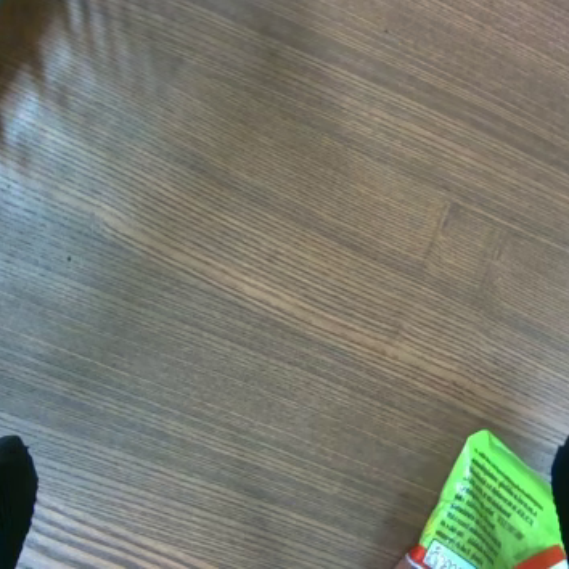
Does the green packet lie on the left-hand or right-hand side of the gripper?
Right.
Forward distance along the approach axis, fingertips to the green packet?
104 millimeters.
